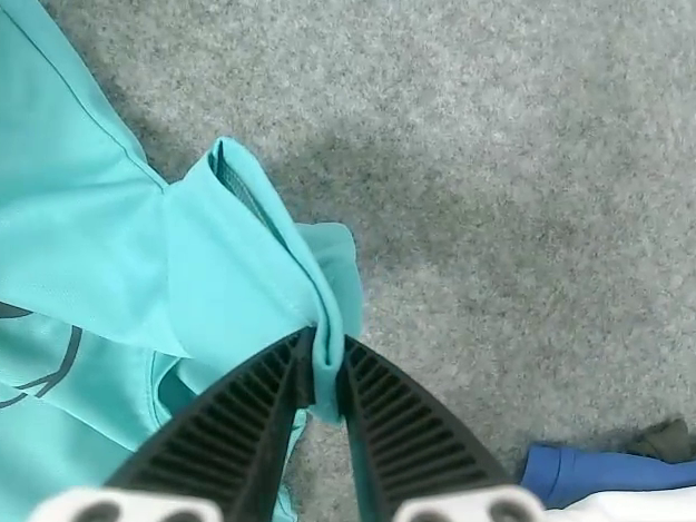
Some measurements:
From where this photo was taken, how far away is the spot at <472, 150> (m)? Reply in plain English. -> The z-distance from the camera to the spot at <472, 150> is 0.263 m.
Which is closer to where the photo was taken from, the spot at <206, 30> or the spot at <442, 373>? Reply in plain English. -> From the camera's viewpoint, the closer of the spot at <206, 30> and the spot at <442, 373> is the spot at <206, 30>.
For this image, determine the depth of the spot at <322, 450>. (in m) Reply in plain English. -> The spot at <322, 450> sits 0.274 m from the camera.
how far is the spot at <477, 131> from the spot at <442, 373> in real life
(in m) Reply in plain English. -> The distance of the spot at <442, 373> from the spot at <477, 131> is about 0.132 m.
